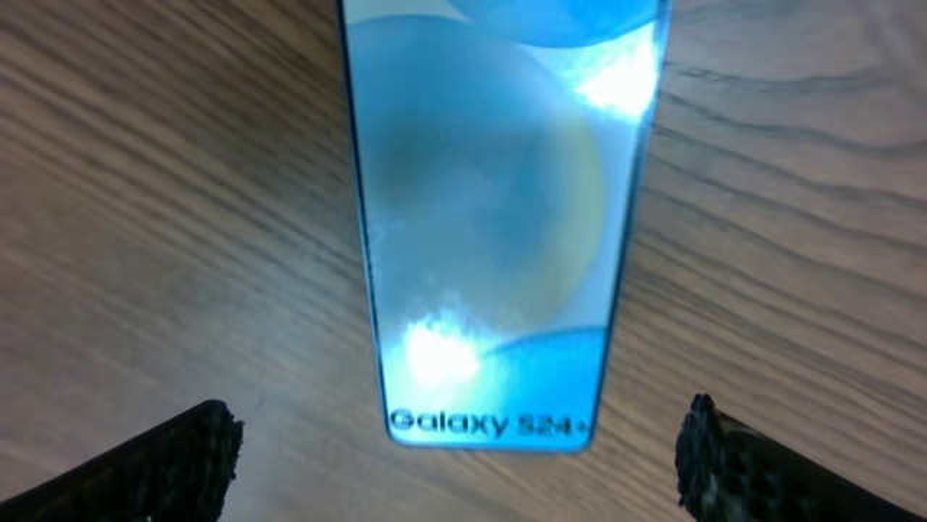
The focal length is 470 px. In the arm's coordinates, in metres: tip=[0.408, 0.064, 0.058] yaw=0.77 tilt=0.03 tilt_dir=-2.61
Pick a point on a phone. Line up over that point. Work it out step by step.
Phone: pixel (503, 86)
Spot straight below the gripper: (467, 295)
Gap right in the image ≈ 0.008 m
Gap up in the image ≈ 0.060 m
Image right, in the arm's axes = (cos(yaw), sin(yaw)) = (cos(0.77), sin(0.77)) = (0.718, 0.696)
Image up, in the arm's axes = (-sin(yaw), cos(yaw)) = (-0.696, 0.718)
Move = gap right × image right + gap up × image up = 0.008 × (0.718, 0.696) + 0.060 × (-0.696, 0.718) = (-0.036, 0.049) m
Goal = tip + move = (0.408, 0.064) + (-0.036, 0.049) = (0.372, 0.113) m
Length of the move = √((-0.036)² + 0.049²) = 0.061 m
Lined up to begin with (within 0.02 m)? 0.061 ≥ 0.02, so no
